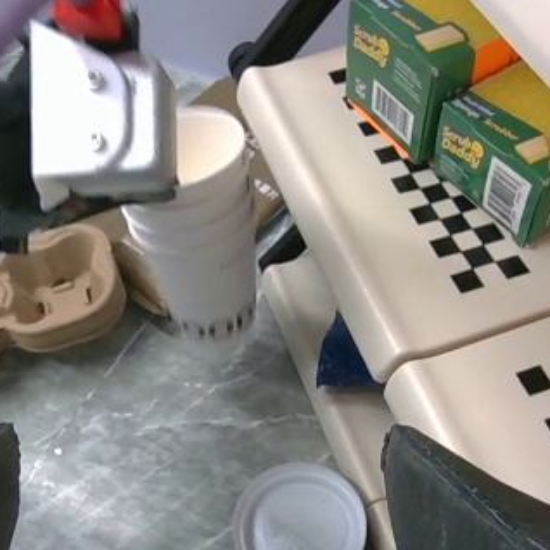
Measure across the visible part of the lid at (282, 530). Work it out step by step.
Actual span ≈ 9.1 cm
Opposite edges: (234, 530), (365, 530)
Span in the image = 365 - 234 = 131 px
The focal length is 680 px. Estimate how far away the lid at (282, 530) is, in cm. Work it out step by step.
Distance = focal length · actual span / span in the image = 680 · 9.1 / 131 = 47.2 cm
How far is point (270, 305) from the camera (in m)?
0.605
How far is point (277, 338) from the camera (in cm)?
59.8
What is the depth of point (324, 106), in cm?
41.1
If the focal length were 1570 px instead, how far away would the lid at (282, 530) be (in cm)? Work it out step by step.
Distance = focal length · actual span / span in the image = 1570 · 9.1 / 131 = 109.1 cm
